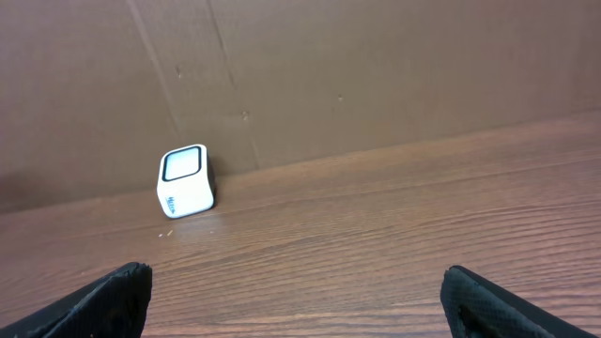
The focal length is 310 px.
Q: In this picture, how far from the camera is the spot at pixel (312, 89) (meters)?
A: Roughly 0.58 m from the viewpoint.
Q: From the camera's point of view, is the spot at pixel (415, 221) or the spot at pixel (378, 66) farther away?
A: The spot at pixel (378, 66) sits farther back.
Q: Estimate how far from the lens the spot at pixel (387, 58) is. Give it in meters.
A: 0.54 m from the camera.
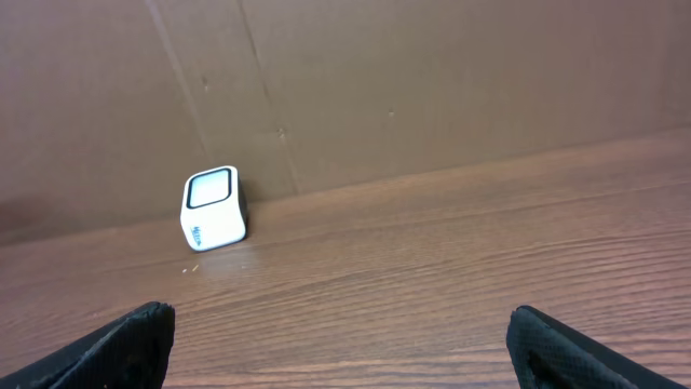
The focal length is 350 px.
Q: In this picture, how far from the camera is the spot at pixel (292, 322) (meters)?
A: Roughly 0.36 m from the viewpoint.
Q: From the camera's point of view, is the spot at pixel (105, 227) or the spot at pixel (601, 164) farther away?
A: The spot at pixel (105, 227) sits farther back.
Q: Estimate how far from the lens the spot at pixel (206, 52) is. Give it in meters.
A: 0.56 m from the camera.
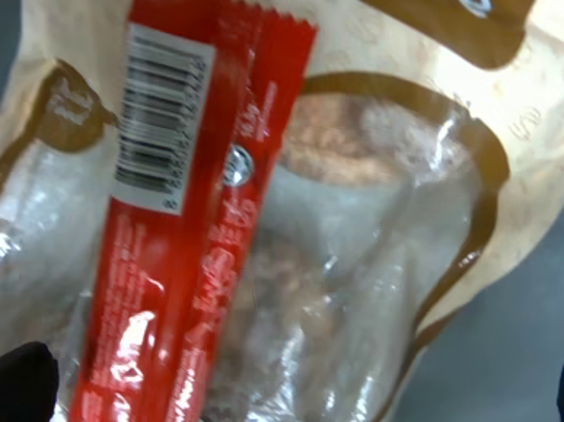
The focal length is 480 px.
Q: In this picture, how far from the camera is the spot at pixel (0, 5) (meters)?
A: Roughly 0.11 m from the viewpoint.
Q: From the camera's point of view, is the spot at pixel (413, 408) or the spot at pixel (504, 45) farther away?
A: The spot at pixel (413, 408) sits farther back.
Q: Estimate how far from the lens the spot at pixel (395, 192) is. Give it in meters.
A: 0.10 m from the camera.
